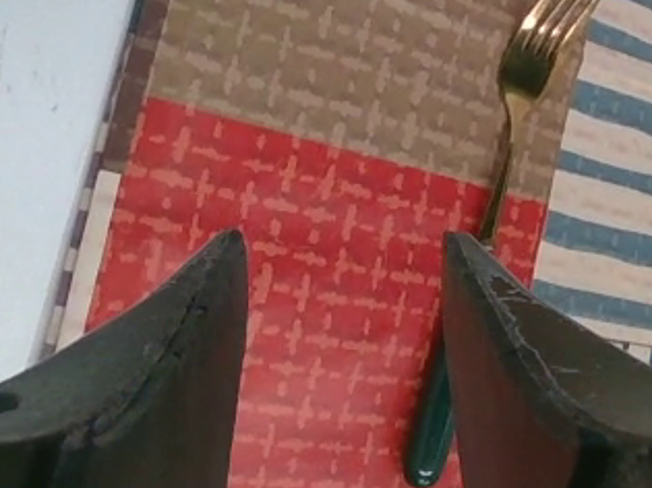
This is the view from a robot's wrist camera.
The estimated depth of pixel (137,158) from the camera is 9 in.
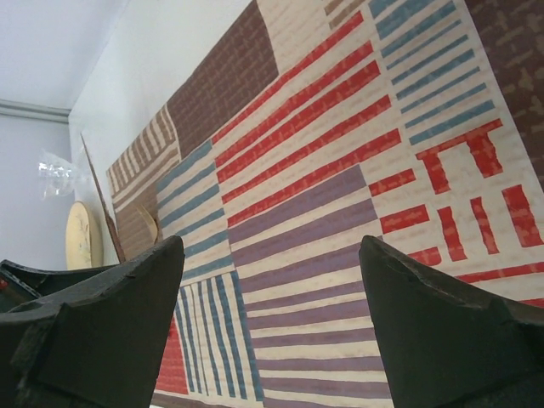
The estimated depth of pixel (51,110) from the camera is 33 in.
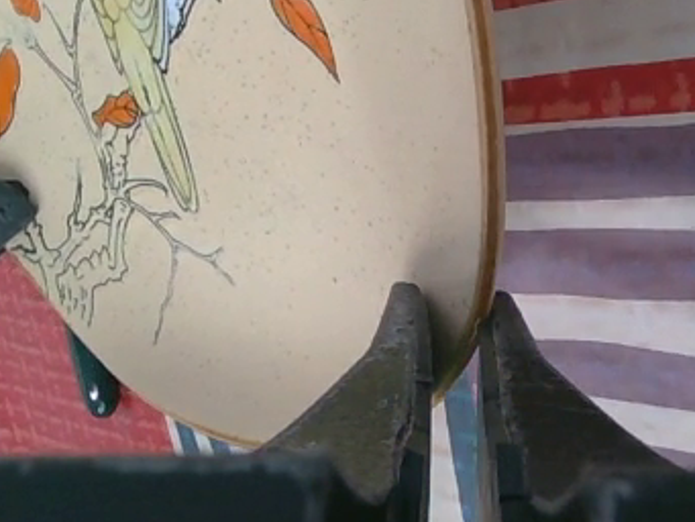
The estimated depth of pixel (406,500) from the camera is 3 in.
